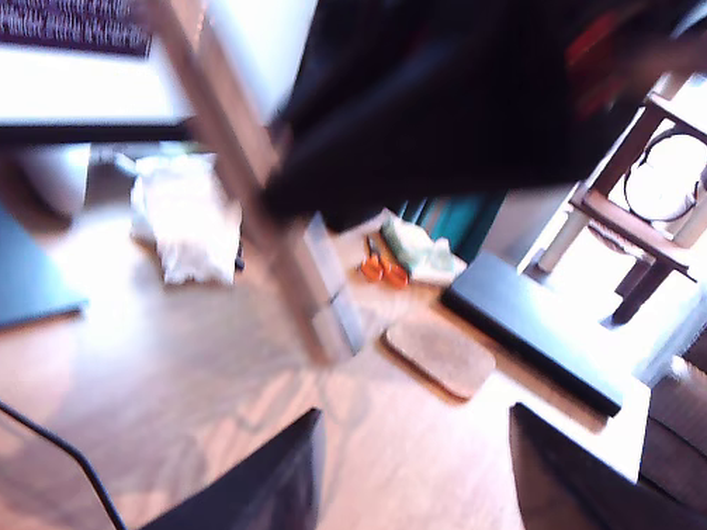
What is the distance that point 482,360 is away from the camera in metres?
0.62

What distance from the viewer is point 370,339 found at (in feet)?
1.90

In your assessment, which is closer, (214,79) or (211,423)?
(214,79)

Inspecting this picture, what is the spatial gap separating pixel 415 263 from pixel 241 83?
1.907ft

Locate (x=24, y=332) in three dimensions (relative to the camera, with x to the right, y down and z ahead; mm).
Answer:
(-208, 43, 422)

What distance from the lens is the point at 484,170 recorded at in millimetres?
158

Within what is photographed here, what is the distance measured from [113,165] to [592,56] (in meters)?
0.57

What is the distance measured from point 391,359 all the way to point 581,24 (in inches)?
17.51

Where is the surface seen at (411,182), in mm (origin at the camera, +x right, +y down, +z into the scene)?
(14, -20, 150)

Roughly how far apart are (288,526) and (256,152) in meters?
0.07

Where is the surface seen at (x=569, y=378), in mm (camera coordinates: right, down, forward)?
(221, 117, 634)

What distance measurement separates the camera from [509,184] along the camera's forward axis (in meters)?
0.16

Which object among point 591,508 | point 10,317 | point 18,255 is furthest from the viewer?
point 18,255

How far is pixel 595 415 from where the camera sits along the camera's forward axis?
631 millimetres

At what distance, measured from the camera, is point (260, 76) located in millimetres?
510

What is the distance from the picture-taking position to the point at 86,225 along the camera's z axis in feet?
1.78

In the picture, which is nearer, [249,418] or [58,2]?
[58,2]

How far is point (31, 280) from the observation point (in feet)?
1.49

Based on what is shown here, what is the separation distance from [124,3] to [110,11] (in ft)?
0.03

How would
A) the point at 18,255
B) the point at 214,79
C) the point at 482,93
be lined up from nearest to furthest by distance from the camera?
1. the point at 214,79
2. the point at 482,93
3. the point at 18,255

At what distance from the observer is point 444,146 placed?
0.15 meters

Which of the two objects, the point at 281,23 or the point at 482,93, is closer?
the point at 482,93

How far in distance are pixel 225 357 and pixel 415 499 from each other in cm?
17.2
